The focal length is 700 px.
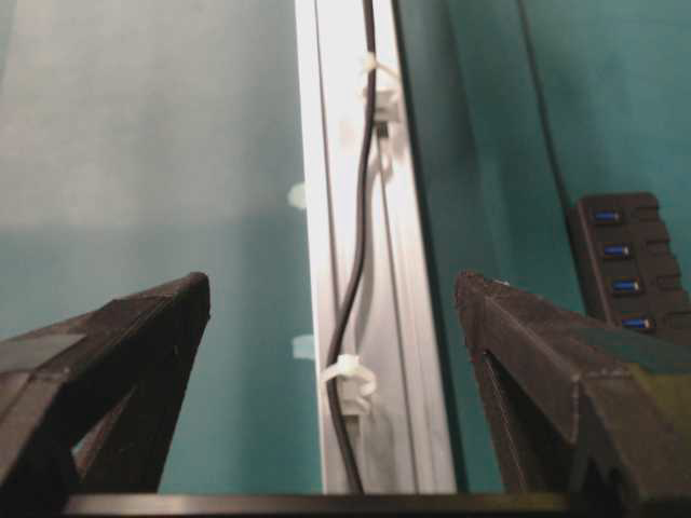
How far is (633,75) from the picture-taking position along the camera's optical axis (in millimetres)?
442

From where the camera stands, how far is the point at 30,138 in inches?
16.82

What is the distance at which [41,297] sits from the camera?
38.3cm

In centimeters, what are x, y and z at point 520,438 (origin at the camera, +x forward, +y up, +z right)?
(12.1, -2.9, 3.1)

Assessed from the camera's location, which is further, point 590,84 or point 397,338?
point 590,84

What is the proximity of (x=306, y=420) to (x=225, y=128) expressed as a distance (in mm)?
186

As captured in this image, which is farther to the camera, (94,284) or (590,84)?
(590,84)

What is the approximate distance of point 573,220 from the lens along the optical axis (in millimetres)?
392

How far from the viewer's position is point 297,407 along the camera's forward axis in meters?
0.356

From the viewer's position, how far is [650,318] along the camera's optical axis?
357 millimetres

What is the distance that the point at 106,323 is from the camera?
108 mm

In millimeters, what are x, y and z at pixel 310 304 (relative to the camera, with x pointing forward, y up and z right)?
(379, -19, -17)

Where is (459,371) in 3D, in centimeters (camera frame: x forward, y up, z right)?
(36.2, -5.3, 6.1)

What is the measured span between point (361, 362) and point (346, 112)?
16.0cm

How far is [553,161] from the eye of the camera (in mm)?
416

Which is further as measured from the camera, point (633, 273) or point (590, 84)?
point (590, 84)

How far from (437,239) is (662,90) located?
0.179 metres

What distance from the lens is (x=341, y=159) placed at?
40.6 cm

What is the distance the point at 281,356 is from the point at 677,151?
26.4cm

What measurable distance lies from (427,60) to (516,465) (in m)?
0.369

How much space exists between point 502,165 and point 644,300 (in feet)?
0.368
